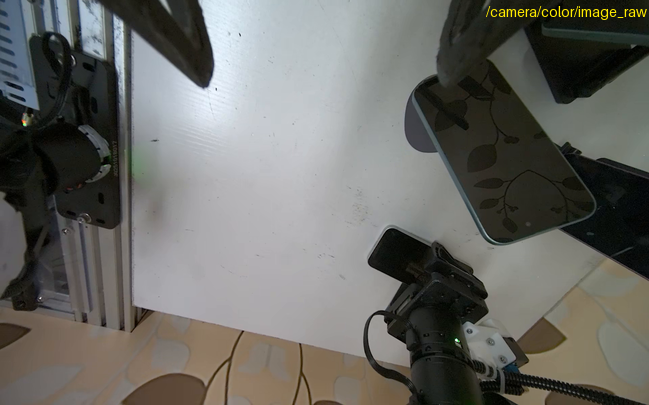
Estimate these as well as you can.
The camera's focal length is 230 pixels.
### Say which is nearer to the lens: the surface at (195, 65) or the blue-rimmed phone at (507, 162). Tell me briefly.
Should be the surface at (195, 65).

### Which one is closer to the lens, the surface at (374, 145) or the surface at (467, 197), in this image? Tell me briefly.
Closer: the surface at (467, 197)

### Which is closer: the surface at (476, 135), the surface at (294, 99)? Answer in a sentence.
That would be the surface at (476, 135).

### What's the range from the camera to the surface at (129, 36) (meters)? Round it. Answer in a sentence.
That's 0.23 meters.

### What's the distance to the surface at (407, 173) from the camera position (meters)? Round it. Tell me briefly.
Roughly 0.30 meters.

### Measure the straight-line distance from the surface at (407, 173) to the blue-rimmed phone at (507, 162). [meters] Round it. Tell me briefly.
Estimated: 0.13 meters.

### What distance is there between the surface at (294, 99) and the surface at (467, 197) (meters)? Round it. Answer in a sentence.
They're about 0.20 meters apart.

